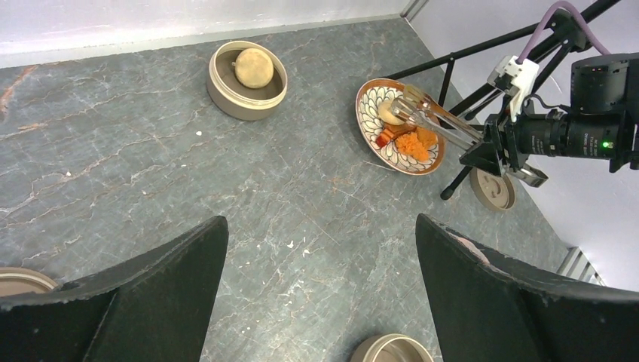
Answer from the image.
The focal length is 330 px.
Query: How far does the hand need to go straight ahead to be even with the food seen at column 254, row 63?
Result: 36.7 cm
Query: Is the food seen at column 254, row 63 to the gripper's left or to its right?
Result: Left
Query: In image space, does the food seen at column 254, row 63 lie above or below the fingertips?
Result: Above
